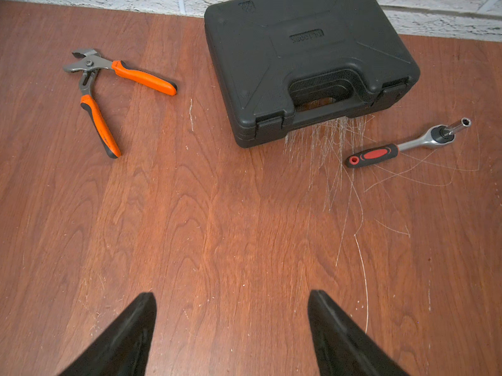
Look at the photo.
<question>Shift the hand to face the ratchet at 405,146: how much over and up or down? Reply in plain English.</question>
<answer>Roughly 228 millimetres to the right and 4 millimetres up.</answer>
<question>Shift the hand to face the case at 307,64: how much over and up or down? Reply in plain English.</question>
<answer>Roughly 83 millimetres to the right and 96 millimetres up.</answer>
<question>Shift the hand to face the pliers at 101,122: how much over and up or down? Reply in plain English.</question>
<answer>Roughly 188 millimetres to the left and 31 millimetres up.</answer>
